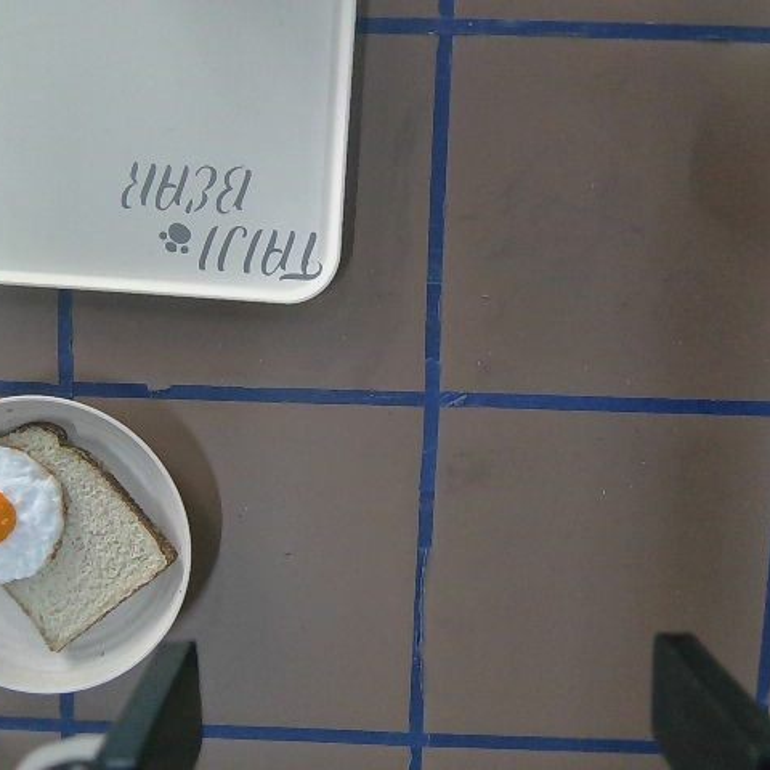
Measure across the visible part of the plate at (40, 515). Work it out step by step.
True size ≈ 20.1 cm
Endpoints: (40, 397), (40, 692)
Size in the image = 692 - 397 = 295 px
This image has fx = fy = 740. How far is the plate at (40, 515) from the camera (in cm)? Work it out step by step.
Distance = focal length × true size / size in the image = 740 × 20.1 / 295 = 50.4 cm
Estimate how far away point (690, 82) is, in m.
0.47
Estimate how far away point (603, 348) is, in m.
0.49
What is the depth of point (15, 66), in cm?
47.9
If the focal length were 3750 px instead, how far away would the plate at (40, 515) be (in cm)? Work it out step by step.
Distance = focal length × true size / size in the image = 3750 × 20.1 / 295 = 255.5 cm
